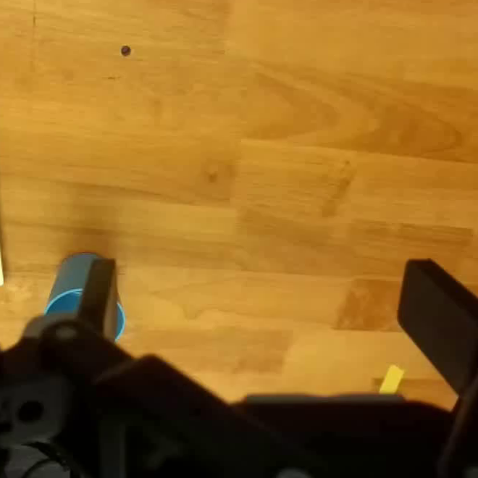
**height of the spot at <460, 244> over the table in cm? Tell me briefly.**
It's 0.0 cm up.

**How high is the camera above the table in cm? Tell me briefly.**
The camera is at 48.5 cm.

